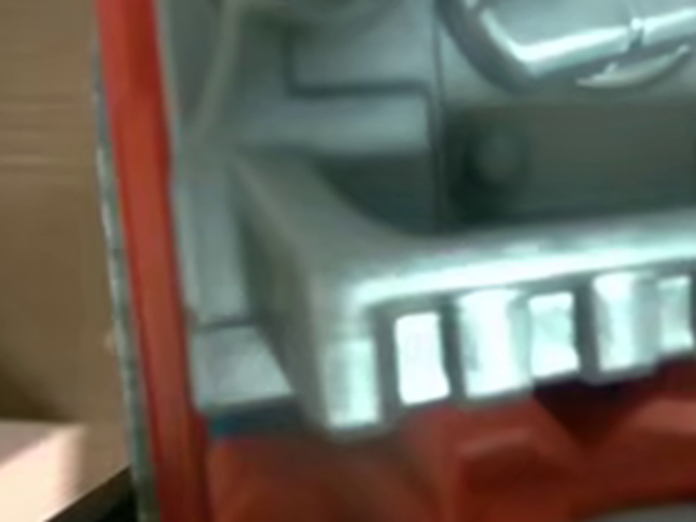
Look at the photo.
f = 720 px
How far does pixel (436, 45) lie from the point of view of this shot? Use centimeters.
6.0 centimeters

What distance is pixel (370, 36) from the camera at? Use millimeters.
60 millimeters

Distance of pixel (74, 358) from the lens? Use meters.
0.318 meters

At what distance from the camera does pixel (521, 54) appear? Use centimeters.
5.8 centimeters

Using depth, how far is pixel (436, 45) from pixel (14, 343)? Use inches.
11.8 inches

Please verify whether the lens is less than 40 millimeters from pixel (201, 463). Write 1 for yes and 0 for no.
0

